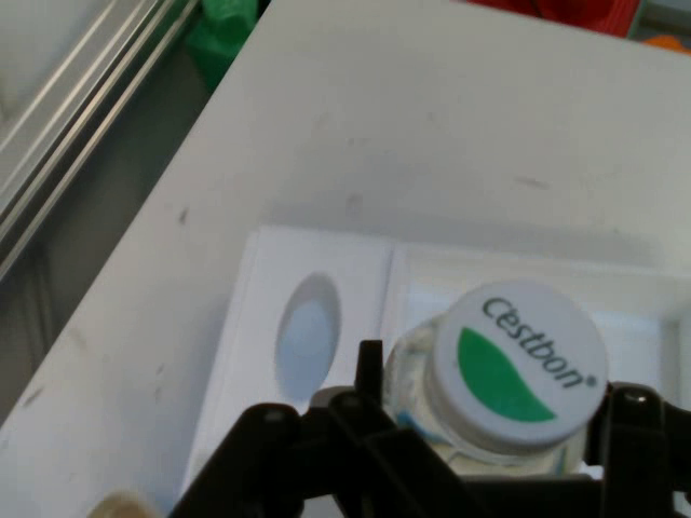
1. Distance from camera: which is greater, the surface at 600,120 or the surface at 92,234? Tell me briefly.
The surface at 92,234 is the more distant one.
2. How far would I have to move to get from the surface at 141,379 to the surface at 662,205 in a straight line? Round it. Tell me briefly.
Somewhere around 42 cm.
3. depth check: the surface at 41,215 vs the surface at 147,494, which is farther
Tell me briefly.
My answer is the surface at 41,215.
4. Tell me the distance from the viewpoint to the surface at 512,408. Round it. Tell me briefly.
Around 13 cm.
